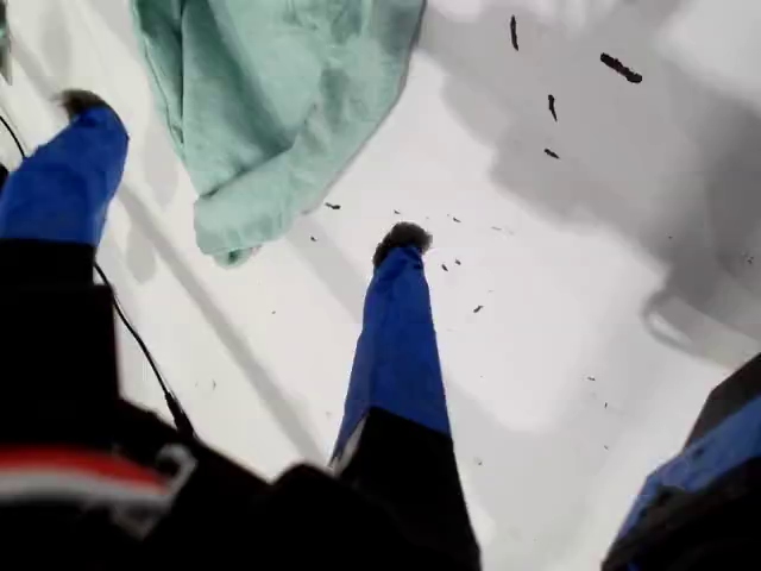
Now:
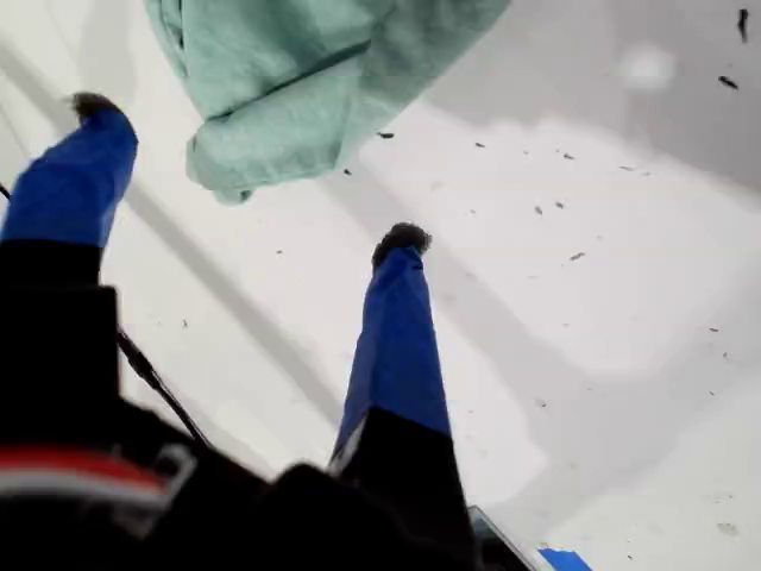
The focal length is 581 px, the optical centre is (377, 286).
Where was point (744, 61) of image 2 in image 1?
[559, 136]
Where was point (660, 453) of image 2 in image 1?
[584, 517]
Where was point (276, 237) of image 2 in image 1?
[271, 300]
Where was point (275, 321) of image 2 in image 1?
[275, 380]
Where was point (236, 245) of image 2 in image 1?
[245, 309]
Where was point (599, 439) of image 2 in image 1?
[532, 501]
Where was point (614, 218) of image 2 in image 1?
[497, 272]
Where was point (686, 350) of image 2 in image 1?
[578, 400]
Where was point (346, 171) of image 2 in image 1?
[312, 238]
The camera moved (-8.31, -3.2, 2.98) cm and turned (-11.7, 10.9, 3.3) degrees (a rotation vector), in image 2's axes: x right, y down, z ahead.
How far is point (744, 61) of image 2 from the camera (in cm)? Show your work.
In image 1: (559, 136)
Lens distortion: small
With the camera's turn undone = (559, 136) rotated by (11.7, -10.9, -3.3) degrees = (440, 2)
Disparity in x = 440 − 744 = -304 px
Pixels from centre = 440 − 377 = 63 px
Depth = (focal length × move right − pixels from centre × move ahead) / disparity = (581 × (-8.31) − 63 × 2.98) / (-304) = (-4828.11 − 187.74) / (-304) = -5015.85 / (-304) = 16.5 cm
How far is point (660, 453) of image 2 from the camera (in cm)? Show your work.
In image 1: (584, 517)
Lens distortion: small
With the camera's turn undone = (584, 517) rotated by (11.7, -10.9, -3.3) degrees = (466, 373)
Disparity in x = 466 − 660 = -194 px
Pixels from centre = 466 − 377 = 89 px
Depth = (focal length × move right − pixels from centre × move ahead) / disparity = (581 × (-8.31) − 89 × 2.98) / (-194) = (-4828.11 − 265.22) / (-194) = -5093.33 / (-194) = 26.3 cm
